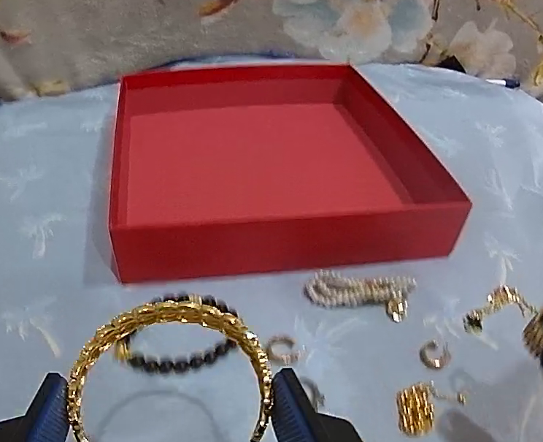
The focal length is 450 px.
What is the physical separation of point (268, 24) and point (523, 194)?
360mm

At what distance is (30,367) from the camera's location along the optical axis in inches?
8.23

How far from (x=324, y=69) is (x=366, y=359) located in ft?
1.054

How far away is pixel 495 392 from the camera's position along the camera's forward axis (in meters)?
0.225

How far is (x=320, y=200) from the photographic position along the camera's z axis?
35.7 centimetres

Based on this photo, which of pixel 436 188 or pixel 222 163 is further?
pixel 222 163

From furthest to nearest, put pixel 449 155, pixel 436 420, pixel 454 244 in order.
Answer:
pixel 449 155 > pixel 454 244 > pixel 436 420

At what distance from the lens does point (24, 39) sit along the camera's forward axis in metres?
0.467

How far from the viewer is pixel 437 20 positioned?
56.2 centimetres

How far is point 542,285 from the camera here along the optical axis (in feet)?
0.995

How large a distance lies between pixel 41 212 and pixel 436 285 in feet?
0.992

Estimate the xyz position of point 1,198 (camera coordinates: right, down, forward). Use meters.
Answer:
(-0.228, -0.024, 0.334)

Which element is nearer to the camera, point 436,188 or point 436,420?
point 436,420

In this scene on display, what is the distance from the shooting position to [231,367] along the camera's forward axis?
8.94 inches

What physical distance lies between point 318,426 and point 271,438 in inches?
4.81

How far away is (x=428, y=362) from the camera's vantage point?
239mm

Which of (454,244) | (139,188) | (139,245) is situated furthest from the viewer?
(139,188)

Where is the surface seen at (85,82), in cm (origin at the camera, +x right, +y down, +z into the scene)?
(-23.5, -18.8, 53.4)

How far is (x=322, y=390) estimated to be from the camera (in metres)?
0.221

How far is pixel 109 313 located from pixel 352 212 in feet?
0.519

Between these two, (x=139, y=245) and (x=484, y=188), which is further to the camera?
(x=484, y=188)

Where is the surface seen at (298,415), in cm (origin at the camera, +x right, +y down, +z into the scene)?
(0.7, 4.3, 9.4)

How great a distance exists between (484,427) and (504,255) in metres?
0.161
